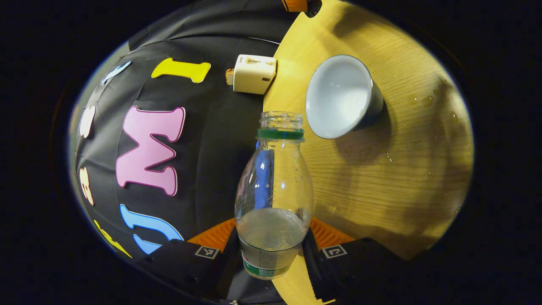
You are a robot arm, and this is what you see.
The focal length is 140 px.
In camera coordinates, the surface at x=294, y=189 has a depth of eight centimetres.
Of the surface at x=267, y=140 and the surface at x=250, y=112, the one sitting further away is the surface at x=250, y=112.
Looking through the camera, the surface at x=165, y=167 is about thirty-two centimetres away.
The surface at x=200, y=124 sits thirty-eight centimetres from the camera.
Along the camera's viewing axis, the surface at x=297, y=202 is eight centimetres out.
